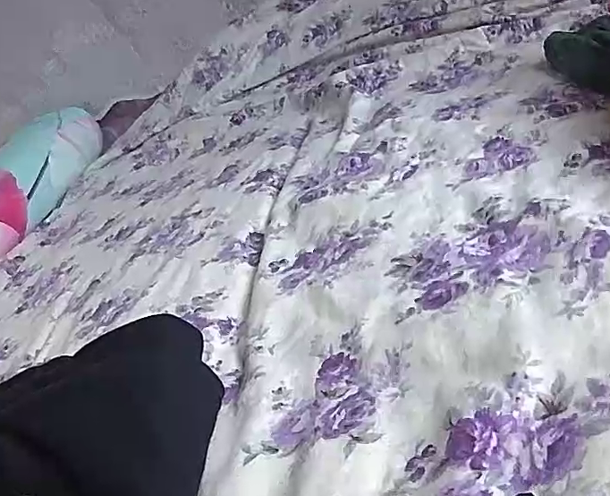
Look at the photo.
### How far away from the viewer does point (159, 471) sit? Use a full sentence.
The z-distance from the camera to point (159, 471) is 0.159 meters.

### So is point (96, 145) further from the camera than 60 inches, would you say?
nope

